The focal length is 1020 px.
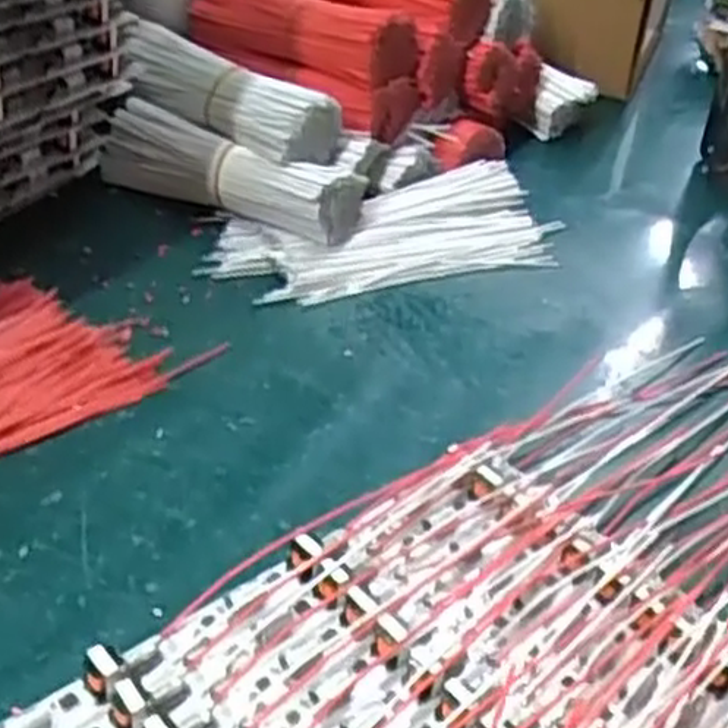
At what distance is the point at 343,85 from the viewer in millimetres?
537

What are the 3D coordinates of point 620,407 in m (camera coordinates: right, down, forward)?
(0.109, 0.019, 0.429)

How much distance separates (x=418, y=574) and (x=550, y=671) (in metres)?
0.055

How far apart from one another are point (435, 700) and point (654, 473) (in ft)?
0.457

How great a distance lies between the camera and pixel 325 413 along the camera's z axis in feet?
1.405

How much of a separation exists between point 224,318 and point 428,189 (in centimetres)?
15.0

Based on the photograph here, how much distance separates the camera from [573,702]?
32.2 centimetres

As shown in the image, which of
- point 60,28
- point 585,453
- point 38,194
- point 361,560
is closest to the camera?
point 361,560

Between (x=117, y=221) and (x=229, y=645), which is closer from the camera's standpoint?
(x=229, y=645)

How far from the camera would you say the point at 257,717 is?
312mm

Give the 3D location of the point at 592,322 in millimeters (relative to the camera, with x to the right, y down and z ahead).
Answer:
(114, -20, 501)

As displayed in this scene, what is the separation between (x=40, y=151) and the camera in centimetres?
50.4

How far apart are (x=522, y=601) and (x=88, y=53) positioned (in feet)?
1.063

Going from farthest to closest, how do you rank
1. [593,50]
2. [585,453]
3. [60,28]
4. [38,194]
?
[593,50] > [38,194] > [60,28] > [585,453]

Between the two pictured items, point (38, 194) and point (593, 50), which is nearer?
point (38, 194)

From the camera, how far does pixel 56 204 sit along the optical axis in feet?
1.751

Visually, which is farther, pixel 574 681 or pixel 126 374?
pixel 126 374

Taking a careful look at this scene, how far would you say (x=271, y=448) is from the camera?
0.414 m

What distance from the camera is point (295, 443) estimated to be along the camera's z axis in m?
0.416

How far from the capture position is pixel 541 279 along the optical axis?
20.67 inches

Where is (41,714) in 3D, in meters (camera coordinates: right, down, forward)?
(-0.092, 0.100, 0.303)

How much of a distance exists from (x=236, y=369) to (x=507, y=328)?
13.2 cm

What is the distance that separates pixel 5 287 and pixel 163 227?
98mm
